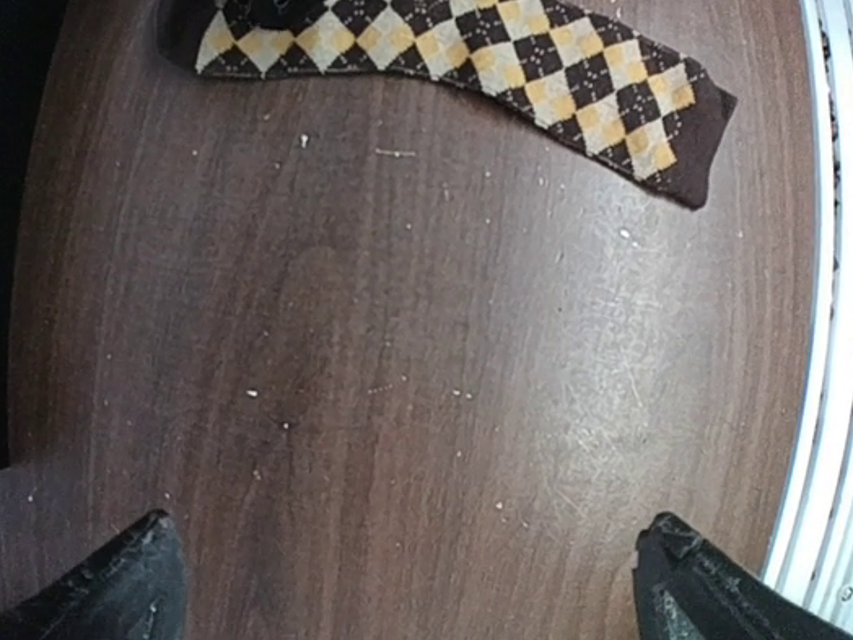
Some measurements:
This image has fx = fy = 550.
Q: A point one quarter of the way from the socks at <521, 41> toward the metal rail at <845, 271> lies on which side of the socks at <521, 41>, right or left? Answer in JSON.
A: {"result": "right"}
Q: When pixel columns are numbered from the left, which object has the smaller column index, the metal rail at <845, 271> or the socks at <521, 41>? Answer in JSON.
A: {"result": "the socks"}
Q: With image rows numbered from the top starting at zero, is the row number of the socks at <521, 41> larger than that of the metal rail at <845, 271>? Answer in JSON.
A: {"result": "no"}
